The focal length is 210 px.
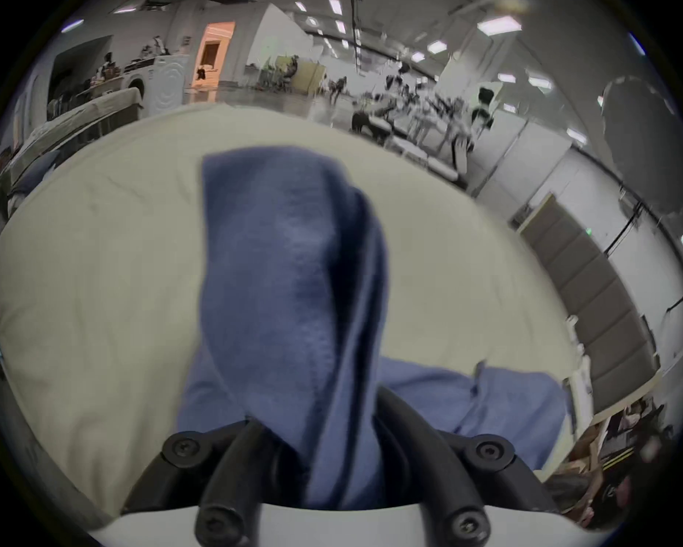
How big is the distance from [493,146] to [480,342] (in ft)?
13.160

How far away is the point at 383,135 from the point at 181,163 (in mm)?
3689

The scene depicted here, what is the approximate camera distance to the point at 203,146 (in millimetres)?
325

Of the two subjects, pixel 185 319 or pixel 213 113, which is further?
pixel 213 113

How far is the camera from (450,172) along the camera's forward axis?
206.6 cm

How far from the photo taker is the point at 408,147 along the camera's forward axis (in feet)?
4.184

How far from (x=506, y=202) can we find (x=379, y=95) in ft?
8.730

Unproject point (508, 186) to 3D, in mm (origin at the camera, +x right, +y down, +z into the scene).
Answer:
(2368, -1247, 2166)

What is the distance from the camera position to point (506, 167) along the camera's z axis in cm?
222.8

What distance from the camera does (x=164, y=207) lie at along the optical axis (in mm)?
197

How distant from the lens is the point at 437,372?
164 mm

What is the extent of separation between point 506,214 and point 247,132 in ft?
10.049

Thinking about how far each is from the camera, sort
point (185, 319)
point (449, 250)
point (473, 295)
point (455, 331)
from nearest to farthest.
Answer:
point (185, 319) < point (455, 331) < point (473, 295) < point (449, 250)

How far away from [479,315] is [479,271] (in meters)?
0.134

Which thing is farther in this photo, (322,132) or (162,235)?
(322,132)

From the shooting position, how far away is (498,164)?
93.71 inches

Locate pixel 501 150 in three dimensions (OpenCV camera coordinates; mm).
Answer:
(2568, -1984, 2319)

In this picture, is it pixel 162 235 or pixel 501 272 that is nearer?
pixel 162 235

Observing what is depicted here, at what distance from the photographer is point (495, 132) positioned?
244.5 cm

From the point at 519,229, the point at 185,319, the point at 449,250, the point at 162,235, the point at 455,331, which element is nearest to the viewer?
the point at 185,319

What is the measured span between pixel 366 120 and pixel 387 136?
468 mm

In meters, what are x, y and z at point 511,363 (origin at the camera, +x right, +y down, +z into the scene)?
(0.268, 0.141, 0.236)

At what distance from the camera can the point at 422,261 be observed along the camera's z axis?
0.308 m
